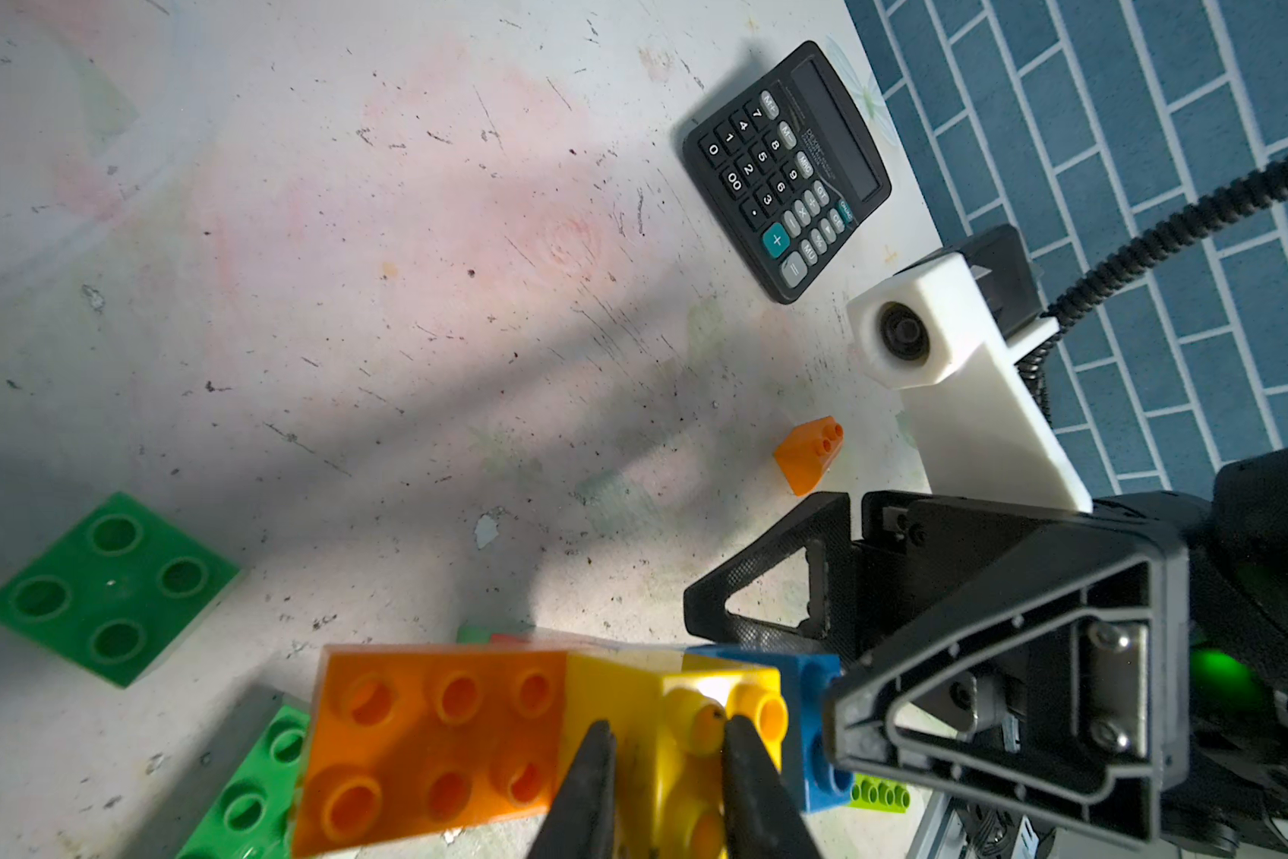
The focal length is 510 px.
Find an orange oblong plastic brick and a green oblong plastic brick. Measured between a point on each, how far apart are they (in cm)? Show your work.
Orange oblong plastic brick: pixel (804, 455), depth ≈ 30.6 cm
Green oblong plastic brick: pixel (111, 595), depth ≈ 11.8 cm
Gap across the image ≈ 21.2 cm
Depth gap = 30.6 - 11.8 = 18.8 cm
Distance = √(gap across the image² + depth gap²) = √(21.2² + 18.8²) = 28.3 cm
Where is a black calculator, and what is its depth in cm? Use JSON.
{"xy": [784, 164], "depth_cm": 34.4}
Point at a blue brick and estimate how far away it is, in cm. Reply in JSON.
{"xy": [1098, 31], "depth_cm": 44.5}
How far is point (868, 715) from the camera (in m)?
0.11
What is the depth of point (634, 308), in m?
0.27
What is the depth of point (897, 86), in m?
0.56
